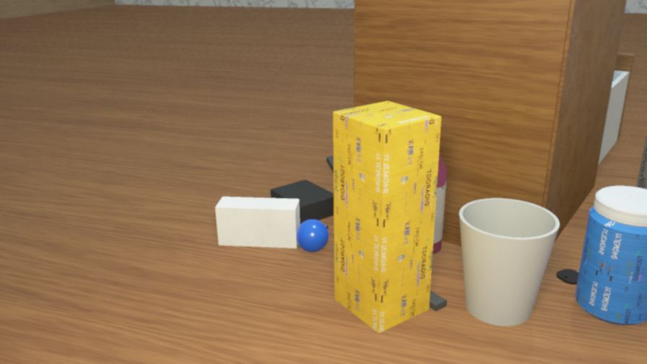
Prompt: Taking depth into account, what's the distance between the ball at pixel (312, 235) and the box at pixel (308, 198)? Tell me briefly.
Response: They're about 11 centimetres apart.

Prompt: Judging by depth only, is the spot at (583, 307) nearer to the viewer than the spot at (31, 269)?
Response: Yes.

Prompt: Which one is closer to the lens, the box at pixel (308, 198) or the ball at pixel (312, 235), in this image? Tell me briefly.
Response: The ball is nearer.

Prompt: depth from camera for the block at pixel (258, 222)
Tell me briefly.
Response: Around 70 centimetres.

